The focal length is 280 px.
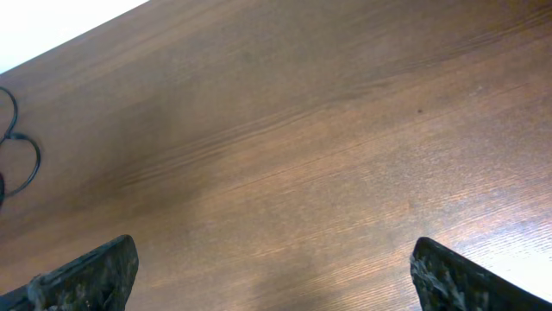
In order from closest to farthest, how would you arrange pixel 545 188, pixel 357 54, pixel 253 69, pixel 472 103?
pixel 545 188 → pixel 472 103 → pixel 357 54 → pixel 253 69

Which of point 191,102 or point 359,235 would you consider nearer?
point 359,235

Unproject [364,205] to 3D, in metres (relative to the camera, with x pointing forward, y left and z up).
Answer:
(0.386, -0.125, -0.070)

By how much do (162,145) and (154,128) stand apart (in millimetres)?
41

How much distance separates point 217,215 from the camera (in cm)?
43.6

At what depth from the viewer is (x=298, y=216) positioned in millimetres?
404

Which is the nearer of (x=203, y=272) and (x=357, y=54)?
(x=203, y=272)

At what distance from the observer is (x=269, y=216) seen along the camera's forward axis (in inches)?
16.35

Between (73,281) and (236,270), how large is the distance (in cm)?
36.4

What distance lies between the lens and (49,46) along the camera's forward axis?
660 mm

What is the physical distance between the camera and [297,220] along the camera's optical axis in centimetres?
40.3

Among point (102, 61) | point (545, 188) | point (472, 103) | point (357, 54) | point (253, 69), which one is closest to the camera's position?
point (545, 188)

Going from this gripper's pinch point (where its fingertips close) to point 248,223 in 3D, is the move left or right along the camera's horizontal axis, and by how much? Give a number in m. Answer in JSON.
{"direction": "left", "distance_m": 0.037}

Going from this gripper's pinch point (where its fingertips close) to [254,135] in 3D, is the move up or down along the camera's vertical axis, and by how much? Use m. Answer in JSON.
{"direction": "up", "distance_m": 0.066}

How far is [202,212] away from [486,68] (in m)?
0.47

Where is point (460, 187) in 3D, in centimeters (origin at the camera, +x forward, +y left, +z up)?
(36.3, -24.4, -4.4)

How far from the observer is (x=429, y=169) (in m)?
0.38

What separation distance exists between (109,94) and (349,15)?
1.610 feet

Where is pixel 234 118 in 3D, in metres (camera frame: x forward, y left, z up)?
(0.480, 0.068, 0.061)

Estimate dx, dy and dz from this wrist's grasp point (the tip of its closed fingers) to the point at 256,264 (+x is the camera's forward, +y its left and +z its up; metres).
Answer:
(0.305, 0.024, -0.123)

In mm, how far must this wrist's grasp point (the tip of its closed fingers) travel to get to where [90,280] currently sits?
53

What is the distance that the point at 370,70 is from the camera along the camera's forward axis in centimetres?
44.3

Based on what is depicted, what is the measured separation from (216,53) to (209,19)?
0.09 meters

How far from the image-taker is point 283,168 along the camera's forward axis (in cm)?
43.2

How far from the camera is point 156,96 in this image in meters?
0.54

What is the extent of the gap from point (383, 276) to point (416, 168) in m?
0.15

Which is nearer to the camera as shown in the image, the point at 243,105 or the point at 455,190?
the point at 455,190
